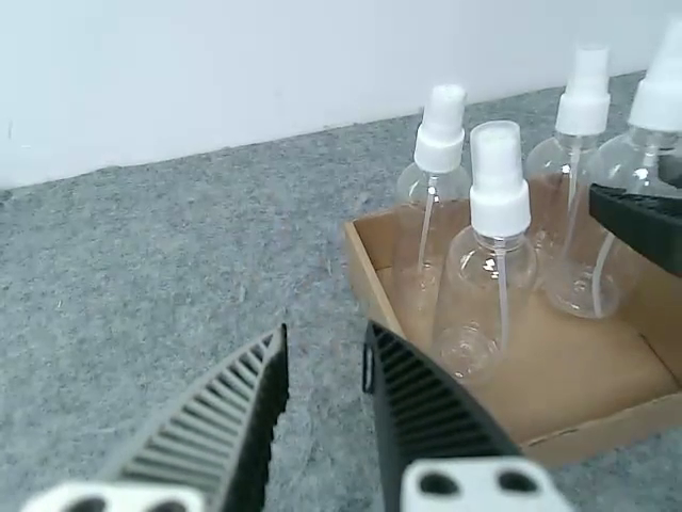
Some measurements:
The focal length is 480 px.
Question: Quick one: the spot at pixel (222, 136) nearer the lens than the spot at pixel (109, 40)?
Answer: No

Question: Next, the distance between the white wall at (214, 64) and the spot at pixel (18, 138). (Unit: millimetres) Roughly is fine.
Answer: 215 mm

Question: The spot at pixel (144, 174) is how far from the camera? (Unit: millimetres) Roughly is fine.
Answer: 508 mm

Question: The spot at pixel (222, 136) from the spot at pixel (334, 290), distance? (Unit: millimetres) Roughly is fine.
Answer: 253 mm

Question: Say whether the white wall at (214, 64) is located less than 300 mm from the camera that shot this.
Answer: No

Question: From the camera's point of view, how much farther is the spot at pixel (18, 138) than the spot at pixel (334, 290)? (Unit: millimetres) Roughly is fine.
Answer: 101 mm

